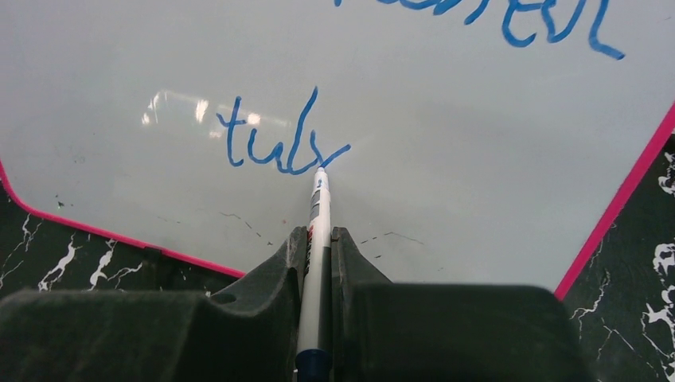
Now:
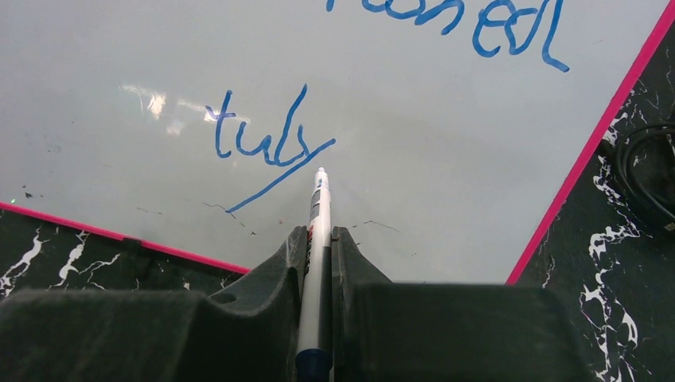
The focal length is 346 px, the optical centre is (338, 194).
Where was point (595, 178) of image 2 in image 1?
[660, 179]
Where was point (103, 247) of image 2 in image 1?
[130, 254]
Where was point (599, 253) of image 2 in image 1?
[667, 267]
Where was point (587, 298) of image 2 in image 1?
[651, 320]
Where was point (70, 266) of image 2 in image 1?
[100, 272]
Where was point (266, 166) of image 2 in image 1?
[279, 175]
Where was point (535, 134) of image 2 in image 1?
[581, 135]
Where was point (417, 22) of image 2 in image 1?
[436, 12]
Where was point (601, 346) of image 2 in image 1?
[669, 377]
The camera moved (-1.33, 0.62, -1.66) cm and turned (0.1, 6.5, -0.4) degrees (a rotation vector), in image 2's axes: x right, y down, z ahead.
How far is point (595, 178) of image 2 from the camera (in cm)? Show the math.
Same point in image 1: (660, 179)
Lens distortion: small
With the camera's turn undone = (660, 179) rotated by (-0.1, -6.5, 0.4) degrees = (594, 183)
Shift in y = 183 − 178 = 5 px, too small to triangulate
Depth ≈ 36.6 cm
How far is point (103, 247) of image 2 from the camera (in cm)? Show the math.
Same point in image 1: (130, 254)
Lens distortion: small
With the camera's turn undone = (130, 254) rotated by (-0.1, -6.5, 0.4) degrees = (72, 258)
Shift in x = 72 − 103 = -31 px
Pixels from centre = 72 − 338 = -266 px
Depth = (focal length × move right − pixels from centre × move ahead) / shift = (346 × (-1.33) − (-266) × (-1.66)) / (-31) = (-460.18 − 441.56) / (-31) = -901.74 / (-31) = 29.1 cm
